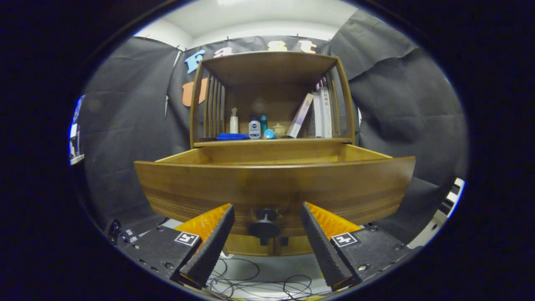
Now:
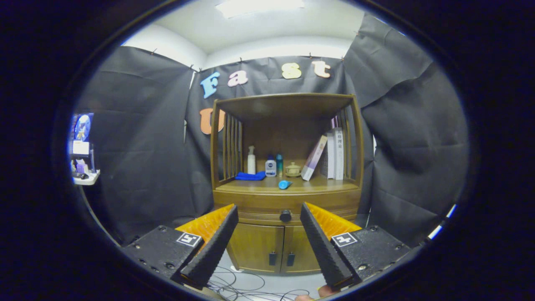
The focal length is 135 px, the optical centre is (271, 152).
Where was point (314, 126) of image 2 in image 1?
[299, 90]
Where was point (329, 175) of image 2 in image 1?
[317, 134]
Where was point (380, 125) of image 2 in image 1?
[365, 97]
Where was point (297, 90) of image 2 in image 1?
hidden
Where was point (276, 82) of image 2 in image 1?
hidden
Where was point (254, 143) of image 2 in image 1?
[237, 106]
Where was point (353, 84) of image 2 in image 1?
hidden
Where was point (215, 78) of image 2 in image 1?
[199, 55]
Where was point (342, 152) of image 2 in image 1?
[329, 110]
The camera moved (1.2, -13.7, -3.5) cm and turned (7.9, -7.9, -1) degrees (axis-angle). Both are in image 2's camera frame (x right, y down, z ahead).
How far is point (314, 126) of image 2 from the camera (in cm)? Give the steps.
Match in image 1: (299, 90)
Lens distortion: too large to triangulate
Estimated depth ≈ 76.4 cm
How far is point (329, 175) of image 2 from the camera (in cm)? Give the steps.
Match in image 1: (317, 134)
Lens distortion: too large to triangulate
Estimated depth ≈ 58.6 cm
